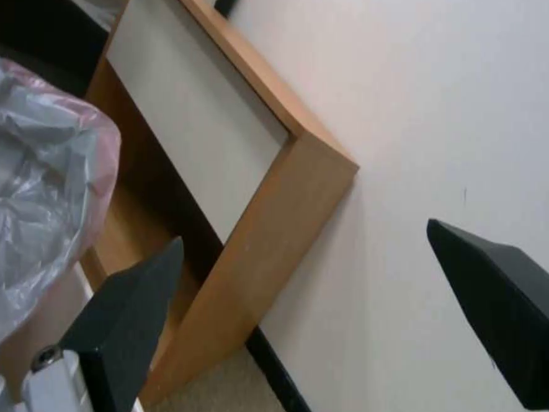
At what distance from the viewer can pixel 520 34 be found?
0.530 m

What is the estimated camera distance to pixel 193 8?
42.8cm

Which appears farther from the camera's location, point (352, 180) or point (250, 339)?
point (250, 339)

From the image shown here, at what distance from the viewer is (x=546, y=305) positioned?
7.2cm

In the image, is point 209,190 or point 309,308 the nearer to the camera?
point 209,190

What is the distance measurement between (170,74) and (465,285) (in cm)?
47.0

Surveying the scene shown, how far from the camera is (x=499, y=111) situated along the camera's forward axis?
1.782 ft

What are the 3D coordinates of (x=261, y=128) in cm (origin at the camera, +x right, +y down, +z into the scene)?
(-1.7, -7.5, 39.3)

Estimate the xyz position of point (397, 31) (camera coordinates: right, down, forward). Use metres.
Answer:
(0.260, -0.277, 0.629)

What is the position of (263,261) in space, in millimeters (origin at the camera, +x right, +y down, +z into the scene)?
(-19, 73, 532)

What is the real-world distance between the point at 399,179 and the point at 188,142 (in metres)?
0.426

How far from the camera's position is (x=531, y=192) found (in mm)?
519

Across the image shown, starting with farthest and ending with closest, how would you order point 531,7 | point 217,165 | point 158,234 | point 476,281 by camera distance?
point 158,234 → point 531,7 → point 217,165 → point 476,281

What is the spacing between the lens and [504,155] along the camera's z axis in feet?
1.768

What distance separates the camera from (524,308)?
75mm

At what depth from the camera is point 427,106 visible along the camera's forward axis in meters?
0.601

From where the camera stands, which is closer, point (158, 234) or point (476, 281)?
point (476, 281)

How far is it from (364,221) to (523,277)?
1.934 feet

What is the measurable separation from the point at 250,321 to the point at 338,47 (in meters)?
0.520

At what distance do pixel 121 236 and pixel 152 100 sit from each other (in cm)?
24.4

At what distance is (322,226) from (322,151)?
0.267m

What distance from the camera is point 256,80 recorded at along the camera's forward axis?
1.232 feet

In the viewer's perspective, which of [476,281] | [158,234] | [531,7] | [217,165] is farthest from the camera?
[158,234]
